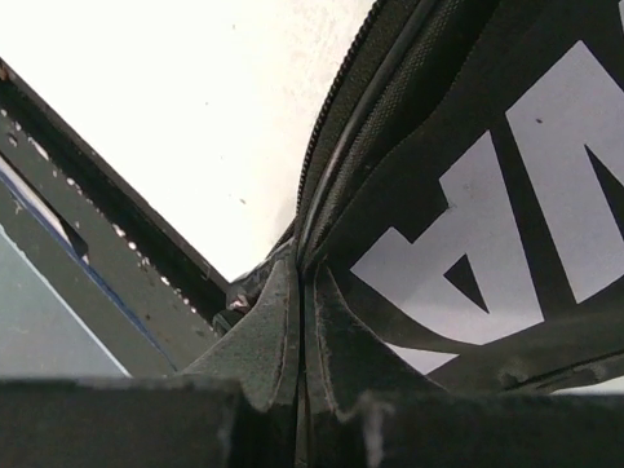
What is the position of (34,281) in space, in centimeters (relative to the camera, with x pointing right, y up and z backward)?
(-23.7, -4.0, -47.2)

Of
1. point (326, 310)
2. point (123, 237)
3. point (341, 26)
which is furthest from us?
point (123, 237)

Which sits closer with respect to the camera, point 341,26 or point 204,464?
point 204,464

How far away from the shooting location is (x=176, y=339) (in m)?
0.374

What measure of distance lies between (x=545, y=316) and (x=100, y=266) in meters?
0.302

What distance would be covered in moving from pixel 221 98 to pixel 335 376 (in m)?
0.213

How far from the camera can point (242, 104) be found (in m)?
0.261

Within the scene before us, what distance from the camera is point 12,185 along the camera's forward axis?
431mm

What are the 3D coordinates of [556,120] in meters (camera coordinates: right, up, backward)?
(0.082, 0.038, -0.186)

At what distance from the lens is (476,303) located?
22.9 centimetres

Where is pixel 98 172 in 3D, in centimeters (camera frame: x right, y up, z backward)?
(-14.8, 4.3, -38.3)

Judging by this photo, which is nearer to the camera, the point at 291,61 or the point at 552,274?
the point at 552,274

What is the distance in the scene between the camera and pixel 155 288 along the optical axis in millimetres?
365

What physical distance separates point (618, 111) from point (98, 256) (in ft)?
1.098

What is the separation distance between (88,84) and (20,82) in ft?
0.294

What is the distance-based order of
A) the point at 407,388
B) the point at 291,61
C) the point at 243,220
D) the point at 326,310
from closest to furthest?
the point at 407,388 → the point at 326,310 → the point at 291,61 → the point at 243,220

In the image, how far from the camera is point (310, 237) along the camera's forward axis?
14.7 centimetres

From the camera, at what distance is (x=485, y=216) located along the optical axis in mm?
213

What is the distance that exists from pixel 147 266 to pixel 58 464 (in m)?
0.342

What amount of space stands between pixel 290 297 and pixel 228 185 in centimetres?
18.4

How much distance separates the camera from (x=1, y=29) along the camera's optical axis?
360 millimetres

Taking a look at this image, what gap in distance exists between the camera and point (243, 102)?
0.853 ft

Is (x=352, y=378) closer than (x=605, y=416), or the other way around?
(x=605, y=416)
